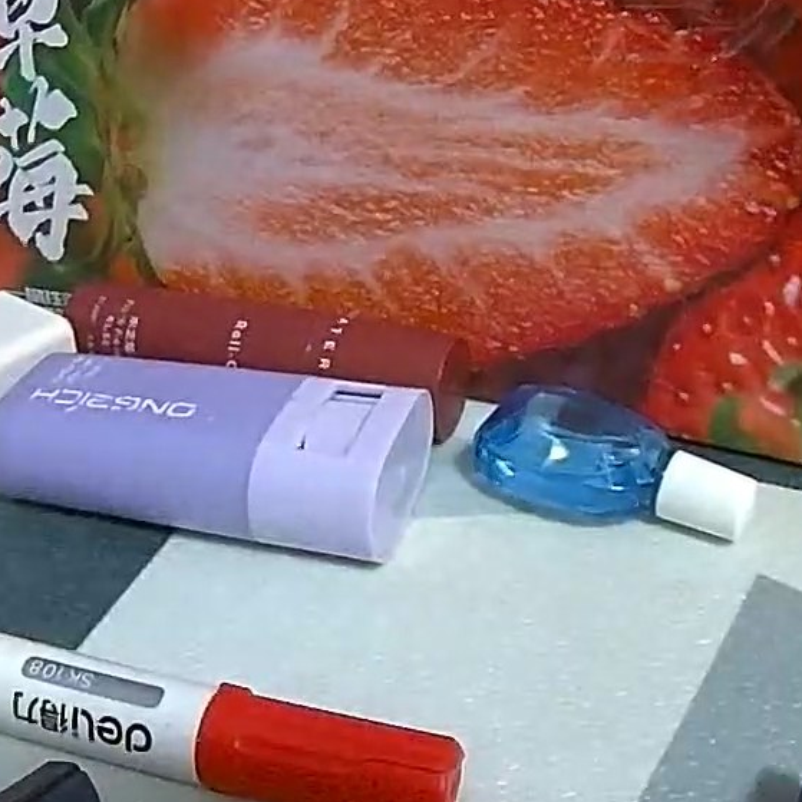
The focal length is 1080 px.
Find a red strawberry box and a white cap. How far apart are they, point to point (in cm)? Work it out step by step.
Red strawberry box: pixel (743, 137), depth ~ 18.7 cm
White cap: pixel (712, 499), depth ~ 20.0 cm
Offset in the image plane ~ 6.8 cm
Depth offset = 20.0 - 18.7 = 1.3 cm
Straight-line distance = sqrt(offset in the image plane**2 + depth offset**2) = sqrt(6.8**2 + 1.3**2) = 6.9 cm
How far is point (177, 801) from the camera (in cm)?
15.7
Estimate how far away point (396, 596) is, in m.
0.195
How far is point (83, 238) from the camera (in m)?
0.259
